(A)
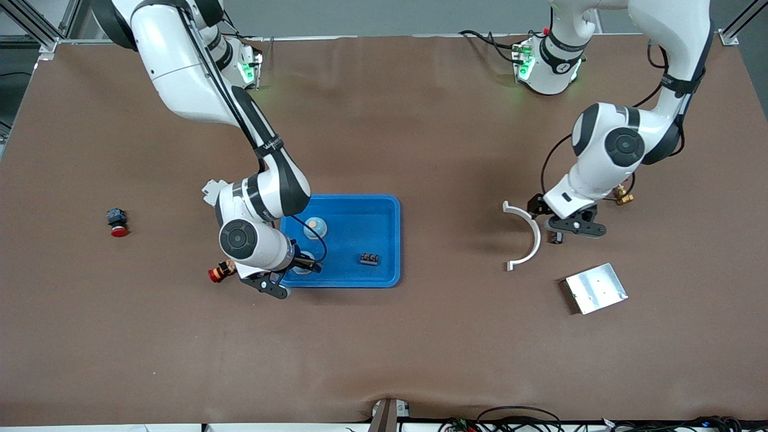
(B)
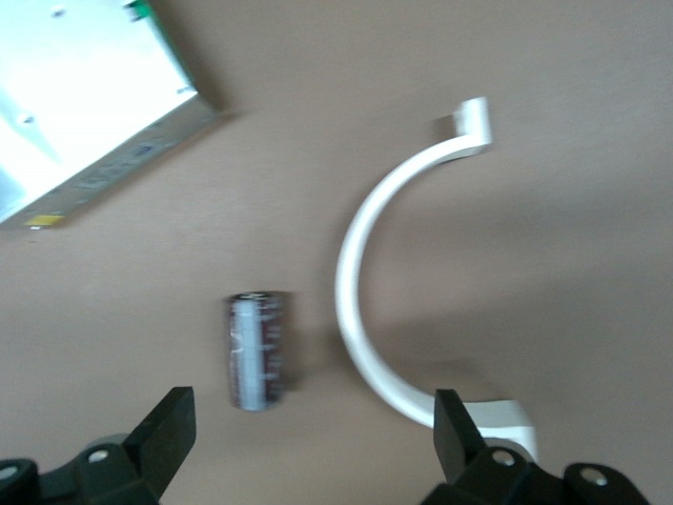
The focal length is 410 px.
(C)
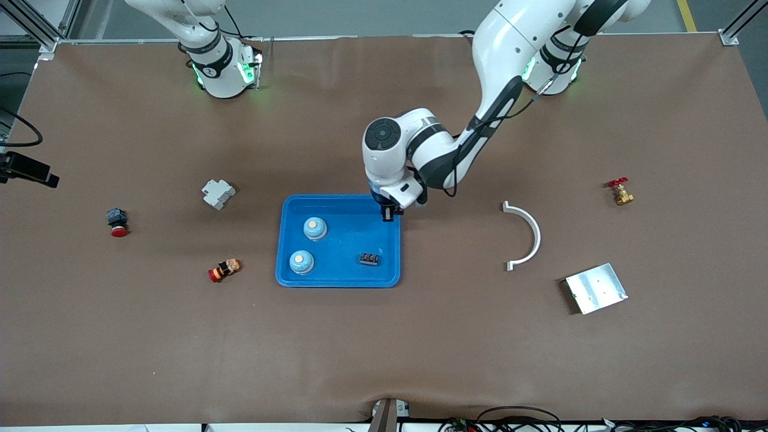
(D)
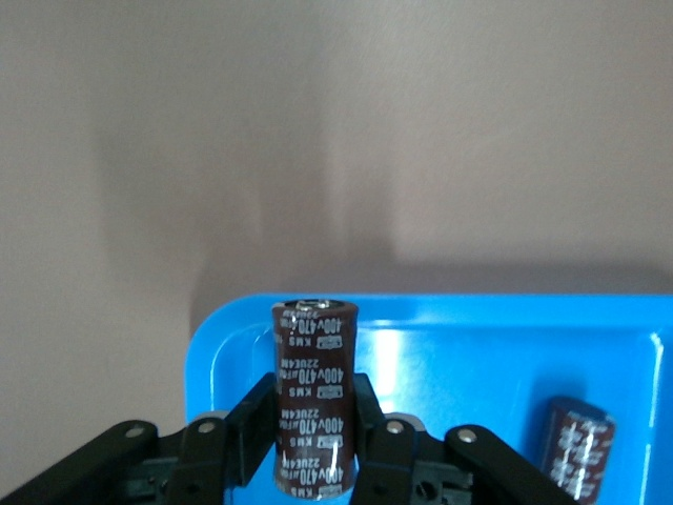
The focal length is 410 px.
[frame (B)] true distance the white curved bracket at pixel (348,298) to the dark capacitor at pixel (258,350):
0.056 metres.
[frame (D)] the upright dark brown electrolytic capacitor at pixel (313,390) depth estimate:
0.118 metres.
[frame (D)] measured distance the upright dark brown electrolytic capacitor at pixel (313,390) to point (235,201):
0.111 metres.
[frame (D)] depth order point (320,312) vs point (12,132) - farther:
Point (12,132).
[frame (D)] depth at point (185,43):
0.186 metres.
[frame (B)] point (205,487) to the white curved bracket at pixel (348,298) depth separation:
0.038 metres.
